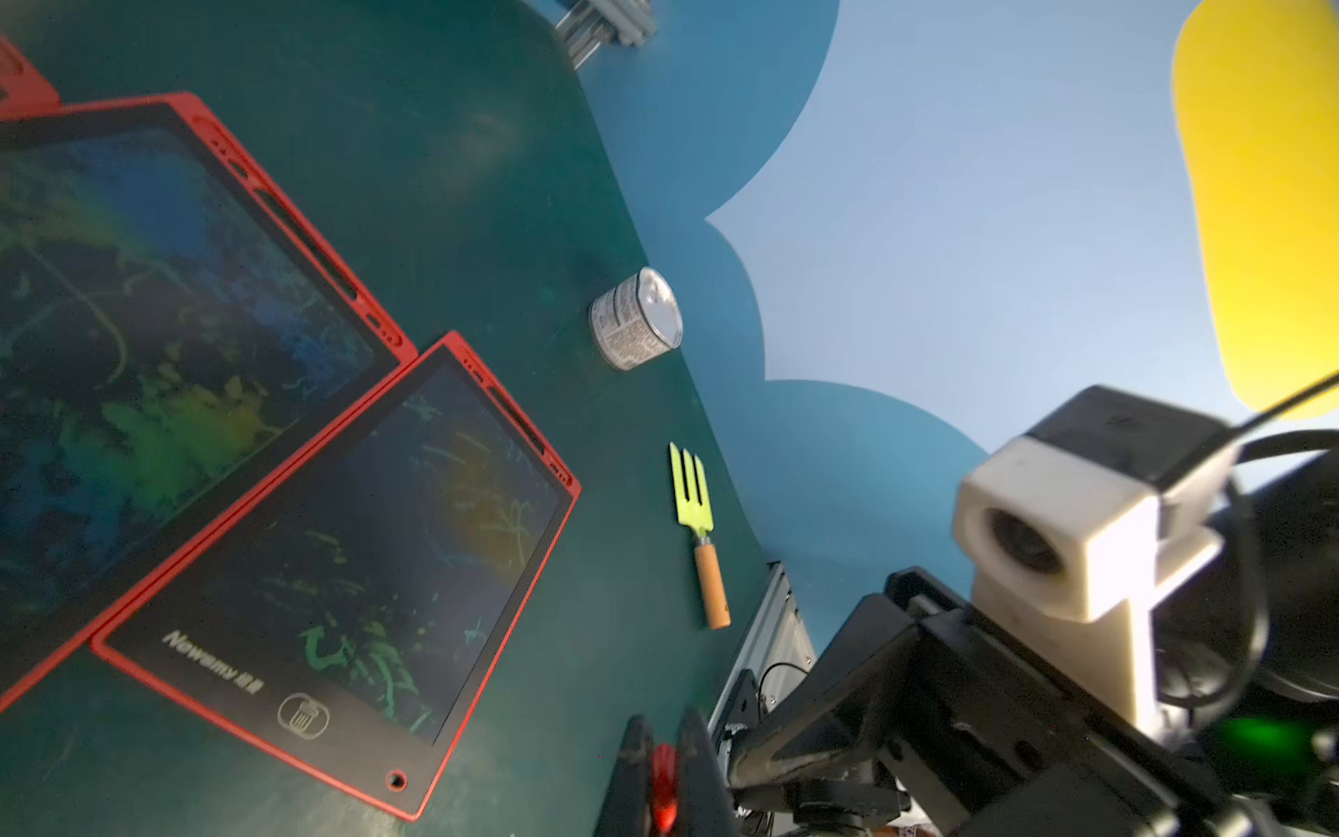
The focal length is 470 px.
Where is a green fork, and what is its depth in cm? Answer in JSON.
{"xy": [685, 466], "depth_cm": 51.3}
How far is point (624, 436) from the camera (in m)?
0.437
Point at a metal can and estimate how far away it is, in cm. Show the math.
Pixel: (634, 315)
Endpoints: (594, 338), (675, 300)
Size in pixels = √((675 − 594)² + (338 − 300)²) = 89 px
True size ≈ 8.6 cm
Depth = focal length × true size / size in pixels = 470 × 8.6 / 89 = 45.4 cm
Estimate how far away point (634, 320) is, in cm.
41.6
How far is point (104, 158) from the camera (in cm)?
18.8
